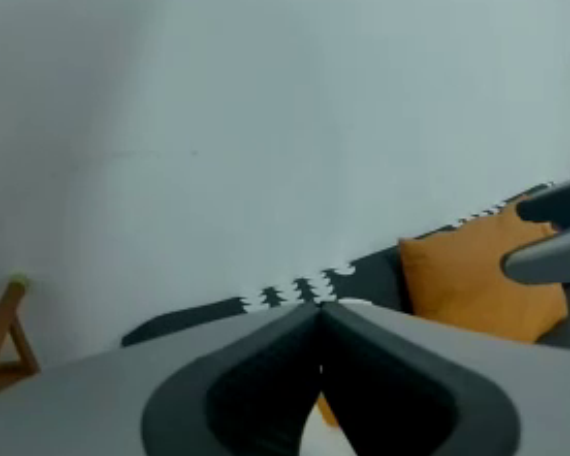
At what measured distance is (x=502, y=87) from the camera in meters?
0.74

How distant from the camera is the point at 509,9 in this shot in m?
0.65

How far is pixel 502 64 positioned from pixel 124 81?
0.98 m

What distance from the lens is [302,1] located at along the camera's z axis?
17.43 inches

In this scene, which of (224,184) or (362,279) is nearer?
(224,184)

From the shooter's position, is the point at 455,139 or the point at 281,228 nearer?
the point at 281,228

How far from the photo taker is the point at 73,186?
1.385ft

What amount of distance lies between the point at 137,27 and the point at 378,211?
0.58 m

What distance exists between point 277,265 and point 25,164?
0.46 metres

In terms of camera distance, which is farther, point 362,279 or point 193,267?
point 362,279

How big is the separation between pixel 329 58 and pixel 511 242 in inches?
24.05

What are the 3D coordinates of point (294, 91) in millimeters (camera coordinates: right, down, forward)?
(13, -234, 502)

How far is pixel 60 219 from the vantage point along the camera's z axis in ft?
1.42

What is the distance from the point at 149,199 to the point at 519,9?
117.2 cm

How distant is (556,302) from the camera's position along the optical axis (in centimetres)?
68.9

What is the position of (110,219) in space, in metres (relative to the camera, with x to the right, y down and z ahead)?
(-0.271, -0.005, 0.463)

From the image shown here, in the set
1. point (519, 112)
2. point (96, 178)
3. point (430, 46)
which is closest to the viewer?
point (96, 178)

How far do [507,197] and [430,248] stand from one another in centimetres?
56.4

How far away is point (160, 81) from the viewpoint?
41.5 cm

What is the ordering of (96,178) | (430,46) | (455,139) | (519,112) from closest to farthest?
(96,178)
(430,46)
(455,139)
(519,112)

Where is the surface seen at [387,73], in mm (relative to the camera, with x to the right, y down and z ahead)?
(208, -313, 560)

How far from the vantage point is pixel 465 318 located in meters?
0.60

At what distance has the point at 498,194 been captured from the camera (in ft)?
2.92
